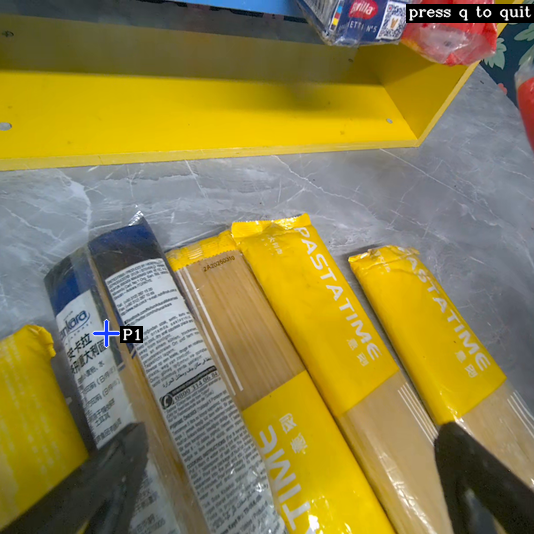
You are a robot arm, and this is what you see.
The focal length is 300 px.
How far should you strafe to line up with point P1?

4.5 inches to the left

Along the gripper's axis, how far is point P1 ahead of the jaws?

3.5 inches

